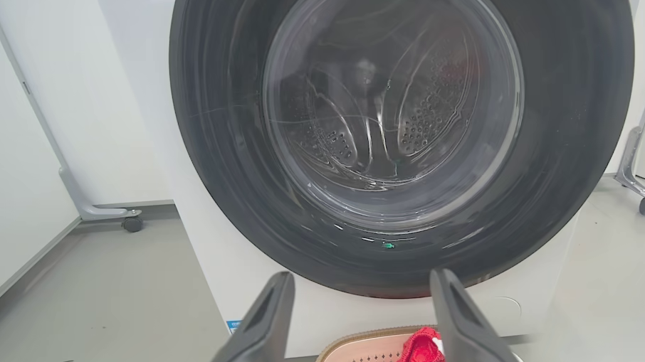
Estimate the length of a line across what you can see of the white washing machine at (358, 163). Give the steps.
Physical size ≈ 51.6 cm
Endpoints: (161, 163), (606, 163)
Size in the image = 606 - 161 = 445 px
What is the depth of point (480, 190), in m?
0.459
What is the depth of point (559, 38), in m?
0.337
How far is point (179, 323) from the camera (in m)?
0.757
